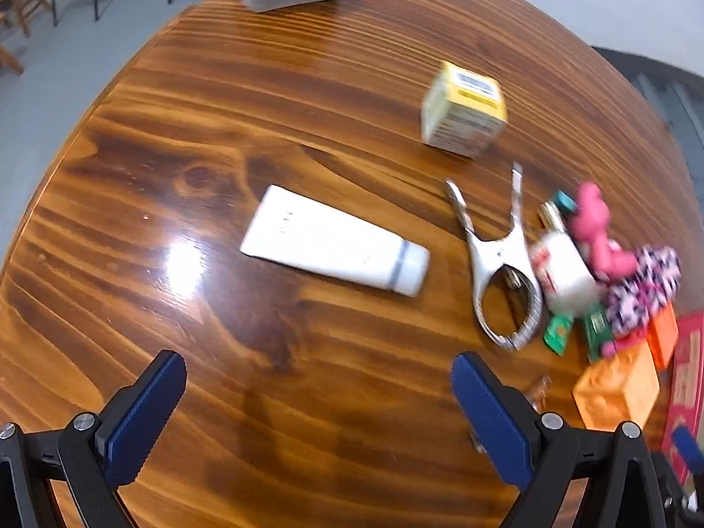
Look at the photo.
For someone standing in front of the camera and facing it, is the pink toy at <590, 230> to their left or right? left
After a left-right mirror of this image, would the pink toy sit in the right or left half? left
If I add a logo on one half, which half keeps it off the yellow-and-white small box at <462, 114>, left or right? left
